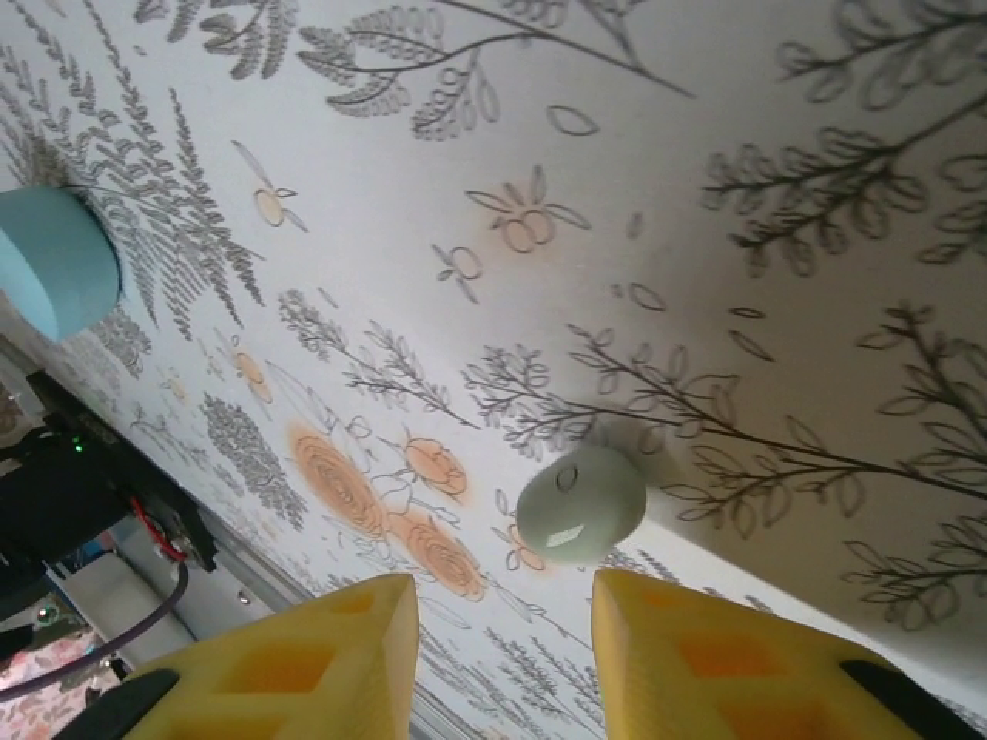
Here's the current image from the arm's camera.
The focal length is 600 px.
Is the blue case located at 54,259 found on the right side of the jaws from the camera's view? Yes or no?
no
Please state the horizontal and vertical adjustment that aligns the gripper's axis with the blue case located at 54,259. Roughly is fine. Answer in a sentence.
The gripper should go 0.13 meters to the left and 0.03 meters up.
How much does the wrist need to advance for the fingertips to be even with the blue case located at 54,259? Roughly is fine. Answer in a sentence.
Along the gripper's pointing direction, the blue case located at 54,259 lies ahead of the fingertips by 0.11 meters.
